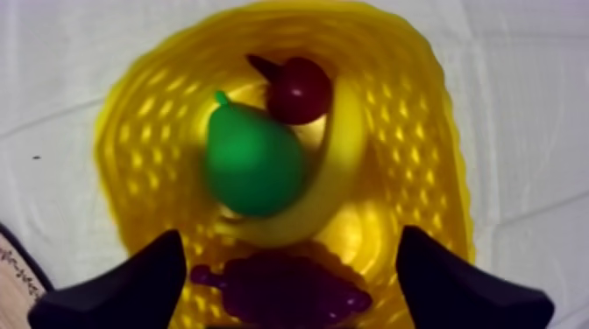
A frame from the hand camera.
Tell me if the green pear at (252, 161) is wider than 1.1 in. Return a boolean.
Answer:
True
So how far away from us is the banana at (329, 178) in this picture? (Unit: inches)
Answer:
Roughly 9.1 in.
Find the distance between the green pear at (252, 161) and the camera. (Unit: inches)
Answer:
Roughly 7.9 in.
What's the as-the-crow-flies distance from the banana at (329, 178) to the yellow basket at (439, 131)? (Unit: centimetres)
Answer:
Roughly 8.4 cm.
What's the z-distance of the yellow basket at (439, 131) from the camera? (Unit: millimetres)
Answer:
Roughly 175 mm.
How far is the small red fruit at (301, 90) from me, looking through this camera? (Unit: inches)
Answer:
Roughly 8.3 in.
